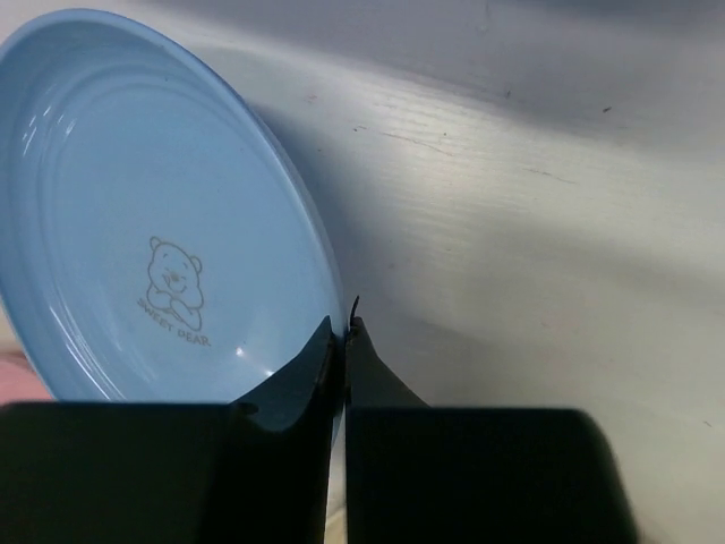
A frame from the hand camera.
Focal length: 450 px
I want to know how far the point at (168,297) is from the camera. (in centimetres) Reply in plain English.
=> The depth of the point at (168,297) is 19 centimetres.
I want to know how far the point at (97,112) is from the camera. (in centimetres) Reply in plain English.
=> The depth of the point at (97,112) is 17 centimetres.
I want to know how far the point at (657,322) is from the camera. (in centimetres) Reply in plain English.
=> The depth of the point at (657,322) is 16 centimetres.
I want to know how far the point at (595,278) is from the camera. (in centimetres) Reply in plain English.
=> The depth of the point at (595,278) is 17 centimetres.
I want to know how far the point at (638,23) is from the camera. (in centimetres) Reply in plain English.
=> The depth of the point at (638,23) is 14 centimetres.
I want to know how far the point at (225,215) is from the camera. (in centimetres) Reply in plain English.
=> The depth of the point at (225,215) is 16 centimetres.
